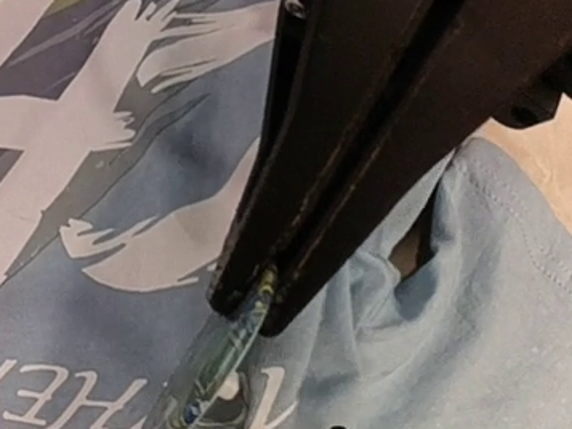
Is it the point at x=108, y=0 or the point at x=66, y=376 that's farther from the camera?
the point at x=108, y=0
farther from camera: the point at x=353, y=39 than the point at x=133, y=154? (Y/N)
N
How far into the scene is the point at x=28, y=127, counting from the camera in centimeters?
approx. 15.3 centimeters
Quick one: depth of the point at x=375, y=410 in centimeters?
approx. 14.7 centimeters
